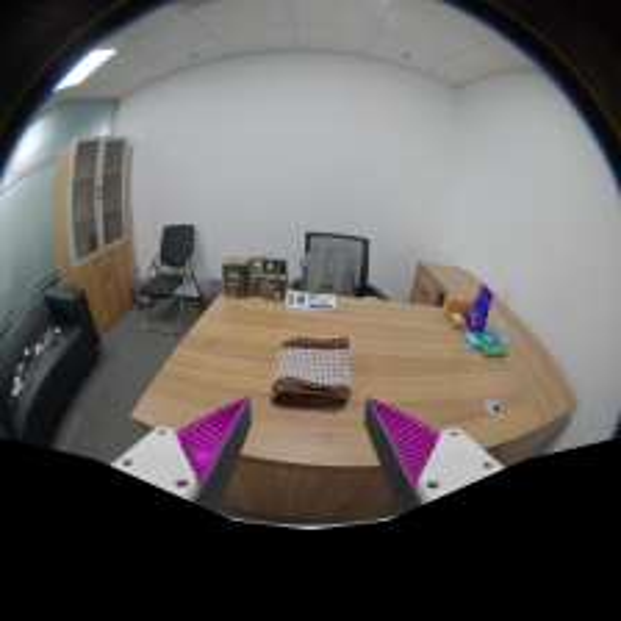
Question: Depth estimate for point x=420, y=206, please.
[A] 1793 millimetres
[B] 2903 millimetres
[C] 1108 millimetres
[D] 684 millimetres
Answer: A

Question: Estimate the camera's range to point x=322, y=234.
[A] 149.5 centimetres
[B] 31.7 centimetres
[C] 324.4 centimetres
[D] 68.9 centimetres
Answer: A

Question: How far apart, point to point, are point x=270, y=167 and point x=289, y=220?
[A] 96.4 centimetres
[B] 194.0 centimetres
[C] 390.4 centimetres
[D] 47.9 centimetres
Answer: D

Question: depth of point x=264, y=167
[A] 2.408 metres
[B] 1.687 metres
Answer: B

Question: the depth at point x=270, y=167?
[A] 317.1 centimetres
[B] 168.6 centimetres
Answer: B

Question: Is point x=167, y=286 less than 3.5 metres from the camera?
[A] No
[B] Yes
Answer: B

